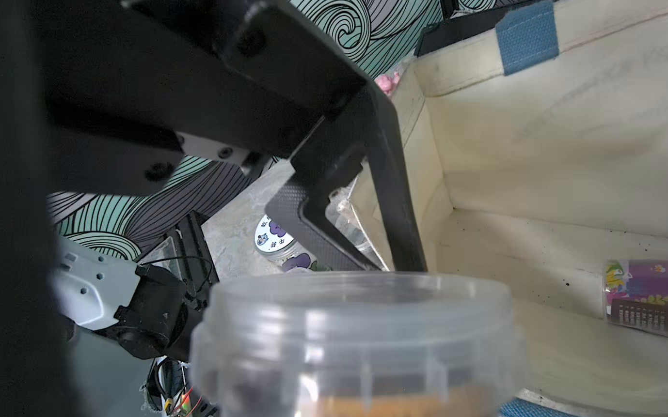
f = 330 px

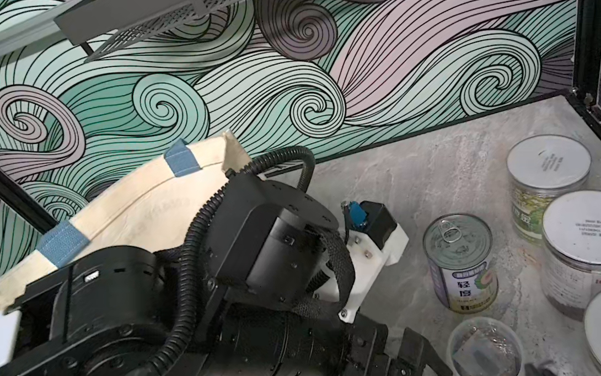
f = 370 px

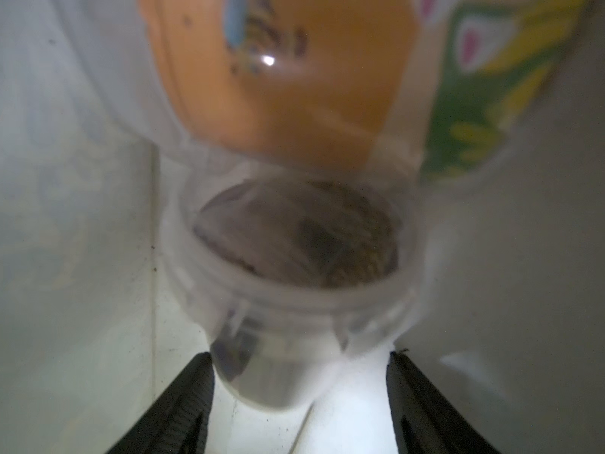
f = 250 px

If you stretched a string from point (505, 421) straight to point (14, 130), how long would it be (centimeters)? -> Approximately 16.3 cm.
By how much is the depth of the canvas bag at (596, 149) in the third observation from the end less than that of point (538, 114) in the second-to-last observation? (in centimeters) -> 34.5 cm.
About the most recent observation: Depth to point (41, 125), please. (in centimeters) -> Approximately 7.2 cm.
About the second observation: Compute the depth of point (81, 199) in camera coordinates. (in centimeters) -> Approximately 91.0 cm.
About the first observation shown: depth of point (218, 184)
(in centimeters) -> Approximately 75.6 cm.
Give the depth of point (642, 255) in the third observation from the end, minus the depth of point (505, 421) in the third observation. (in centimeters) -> 21.3 cm.
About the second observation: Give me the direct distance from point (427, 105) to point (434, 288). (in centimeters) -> Approximately 37.3 cm.
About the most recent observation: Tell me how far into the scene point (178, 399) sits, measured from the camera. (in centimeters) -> Approximately 7.3 cm.
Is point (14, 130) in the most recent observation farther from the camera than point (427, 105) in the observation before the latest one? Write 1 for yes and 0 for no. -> 0
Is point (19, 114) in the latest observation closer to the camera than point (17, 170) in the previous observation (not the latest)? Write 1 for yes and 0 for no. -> 1
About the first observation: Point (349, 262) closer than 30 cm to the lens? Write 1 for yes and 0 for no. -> 1
